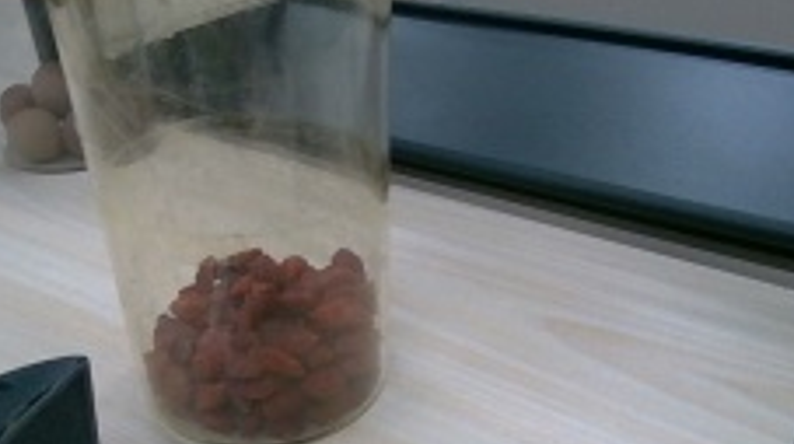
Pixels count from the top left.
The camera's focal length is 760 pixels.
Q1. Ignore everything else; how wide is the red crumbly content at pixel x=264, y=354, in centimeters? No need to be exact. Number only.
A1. 5

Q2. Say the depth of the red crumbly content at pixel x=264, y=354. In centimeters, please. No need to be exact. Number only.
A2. 17

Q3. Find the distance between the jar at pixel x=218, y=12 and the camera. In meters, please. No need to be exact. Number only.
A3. 0.13

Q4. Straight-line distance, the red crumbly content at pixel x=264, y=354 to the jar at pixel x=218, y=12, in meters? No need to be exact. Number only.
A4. 0.07

